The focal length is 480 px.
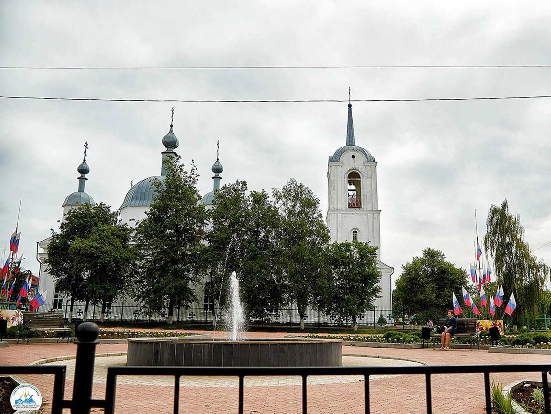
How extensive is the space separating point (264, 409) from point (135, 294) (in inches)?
1259

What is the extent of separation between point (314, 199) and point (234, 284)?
936 centimetres

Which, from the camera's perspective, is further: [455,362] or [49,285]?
[49,285]

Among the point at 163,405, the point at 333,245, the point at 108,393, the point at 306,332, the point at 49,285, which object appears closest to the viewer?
the point at 108,393

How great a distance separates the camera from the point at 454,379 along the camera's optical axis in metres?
9.52

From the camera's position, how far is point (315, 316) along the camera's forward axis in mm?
40438

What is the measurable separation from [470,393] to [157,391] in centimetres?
522

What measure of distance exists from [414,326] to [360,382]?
33460mm

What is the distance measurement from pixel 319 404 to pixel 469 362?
7.65 meters

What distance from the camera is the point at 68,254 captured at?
36.3 metres

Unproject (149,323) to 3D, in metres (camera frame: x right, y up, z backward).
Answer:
(-9.49, -8.79, -36.50)

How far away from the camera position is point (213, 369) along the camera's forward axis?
2.57 meters

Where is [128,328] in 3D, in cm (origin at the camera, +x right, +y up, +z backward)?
(-945, -779, -3108)

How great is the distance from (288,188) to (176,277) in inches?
406

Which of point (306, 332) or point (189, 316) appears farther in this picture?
point (189, 316)

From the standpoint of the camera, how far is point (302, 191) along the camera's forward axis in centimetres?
3547

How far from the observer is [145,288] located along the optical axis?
1403 inches

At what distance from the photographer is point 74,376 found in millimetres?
2297

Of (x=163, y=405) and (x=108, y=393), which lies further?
(x=163, y=405)

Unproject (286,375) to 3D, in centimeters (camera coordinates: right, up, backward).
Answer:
(6, -90, -259)

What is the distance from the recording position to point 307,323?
4028cm

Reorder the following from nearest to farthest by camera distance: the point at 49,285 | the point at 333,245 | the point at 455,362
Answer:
the point at 455,362 < the point at 333,245 < the point at 49,285

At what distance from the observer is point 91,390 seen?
2338 mm
